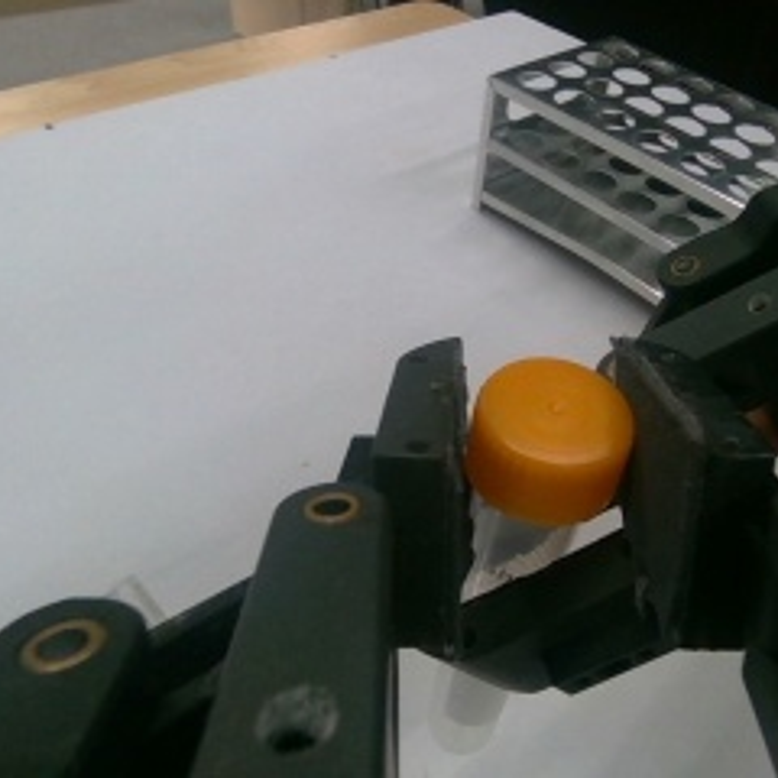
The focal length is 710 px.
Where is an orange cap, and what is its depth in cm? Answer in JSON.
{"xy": [549, 442], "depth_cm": 9.0}
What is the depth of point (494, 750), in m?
0.20
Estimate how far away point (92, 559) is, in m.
0.22
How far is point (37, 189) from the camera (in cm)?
35.1
